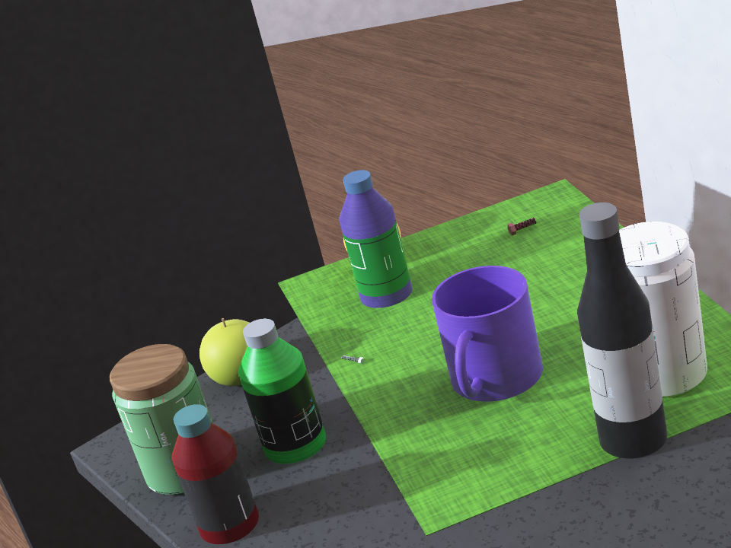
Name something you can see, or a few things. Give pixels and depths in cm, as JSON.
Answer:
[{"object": "mug", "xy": [491, 340], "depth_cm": 123.9}, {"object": "bottle", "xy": [618, 343], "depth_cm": 109.7}]

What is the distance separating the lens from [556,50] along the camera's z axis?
12.531ft

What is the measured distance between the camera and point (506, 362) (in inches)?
49.33

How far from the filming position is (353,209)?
1.419 m

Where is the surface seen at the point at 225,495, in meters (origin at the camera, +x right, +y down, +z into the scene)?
(-0.122, 0.194, 1.160)

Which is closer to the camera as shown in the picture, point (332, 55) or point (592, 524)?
point (592, 524)

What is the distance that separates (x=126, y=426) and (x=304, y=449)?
168 millimetres

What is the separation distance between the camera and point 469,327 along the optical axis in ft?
4.049

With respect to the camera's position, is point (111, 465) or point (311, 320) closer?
point (111, 465)

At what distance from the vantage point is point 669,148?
171.8cm

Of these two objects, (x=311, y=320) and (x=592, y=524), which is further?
(x=311, y=320)

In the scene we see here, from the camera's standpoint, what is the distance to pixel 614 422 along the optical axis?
3.750 ft

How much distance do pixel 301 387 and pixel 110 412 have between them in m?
0.639

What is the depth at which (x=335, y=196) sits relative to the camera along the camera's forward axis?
3327mm

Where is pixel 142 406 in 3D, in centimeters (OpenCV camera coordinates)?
(-20.2, 12.0, 120.3)

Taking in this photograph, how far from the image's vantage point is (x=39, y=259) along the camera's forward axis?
1.673 m

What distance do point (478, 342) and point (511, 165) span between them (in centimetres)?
205.8

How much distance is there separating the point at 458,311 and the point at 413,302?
15.0 cm
